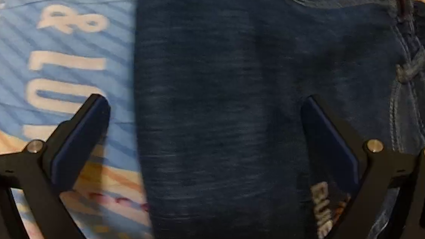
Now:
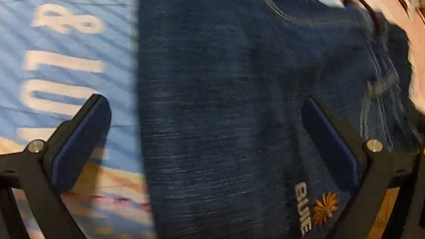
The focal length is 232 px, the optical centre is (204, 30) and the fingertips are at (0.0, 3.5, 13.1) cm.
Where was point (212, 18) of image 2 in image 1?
[214, 6]
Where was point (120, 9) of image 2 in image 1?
[126, 5]
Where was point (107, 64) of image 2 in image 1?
[110, 61]
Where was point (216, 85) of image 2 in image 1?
[217, 77]
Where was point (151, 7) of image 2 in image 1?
out of view
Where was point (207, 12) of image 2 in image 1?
[208, 0]
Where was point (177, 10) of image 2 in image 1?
out of view
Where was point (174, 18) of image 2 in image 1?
[171, 7]
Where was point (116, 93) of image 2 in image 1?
[118, 89]
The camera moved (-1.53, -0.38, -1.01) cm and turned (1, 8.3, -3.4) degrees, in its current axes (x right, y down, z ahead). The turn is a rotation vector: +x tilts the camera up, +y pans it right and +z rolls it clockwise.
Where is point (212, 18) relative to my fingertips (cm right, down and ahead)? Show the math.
In image 1: (214, 6)
Lens distortion: small
With the camera's turn undone = (214, 6) rotated by (-1, -8.3, 3.4) degrees = (182, 10)
Shift in x = 182 − 212 = -30 px
Pixels from centre = 182 − 204 = -22 px
Depth = (focal length × move right − pixels from centre × move ahead) / shift = (232 × (-1.53) − (-22) × (-1.01)) / (-30) = (-354.96 − 22.22) / (-30) = -377.18 / (-30) = 12.6 cm
Right of the camera = (x − centre x) × depth / focal length = (212 − 204) × 12.6 / 232 = 0.4 cm
Down from the camera = (y − centre y) × depth / focal length = (18 − 30) × 12.6 / 232 = -0.7 cm
From the fingertips = (right, down, depth) − fingertips = (0.4, -0.7, 12.6) − (0.0, 3.5, 13.1) = (0.4, -4.2, -0.5) cm
Between the fingers? no
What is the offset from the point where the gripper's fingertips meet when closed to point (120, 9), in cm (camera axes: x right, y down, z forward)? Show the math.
In image 1: (126, 5)
Lens distortion: small
With the camera's turn undone = (126, 5) rotated by (-1, -8.3, 3.4) degrees = (88, 2)
Shift in x = 88 − 120 = -32 px
Pixels from centre = 88 − 204 = -116 px
Depth = (focal length × move right − pixels from centre × move ahead) / shift = (232 × (-1.53) − (-116) × (-1.01)) / (-32) = (-354.96 − 117.16) / (-32) = -472.12 / (-32) = 14.8 cm
Right of the camera ≈ -5.6 cm
Down from the camera ≈ -1.4 cm
From the fingertips = (right, down, depth) − fingertips = (-5.6, -1.4, 14.8) − (0.0, 3.5, 13.1) = (-5.6, -4.9, 1.7) cm
Between the fingers? no
